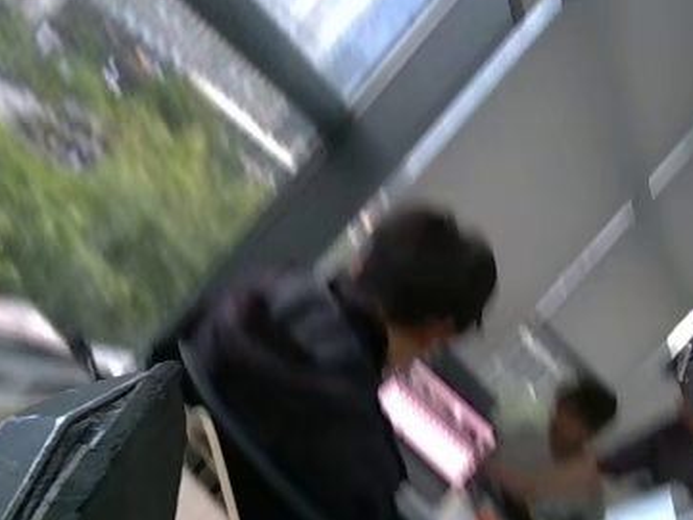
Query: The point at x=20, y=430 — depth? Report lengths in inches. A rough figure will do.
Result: Approximately 3 in.
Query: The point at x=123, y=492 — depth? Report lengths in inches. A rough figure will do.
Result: Approximately 3 in.
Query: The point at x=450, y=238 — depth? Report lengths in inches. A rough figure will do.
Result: Approximately 42 in.
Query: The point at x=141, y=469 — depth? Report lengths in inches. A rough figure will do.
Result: Approximately 3 in.
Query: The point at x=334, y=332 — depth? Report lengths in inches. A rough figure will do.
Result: Approximately 38 in.
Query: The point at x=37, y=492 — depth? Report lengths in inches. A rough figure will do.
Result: Approximately 3 in.
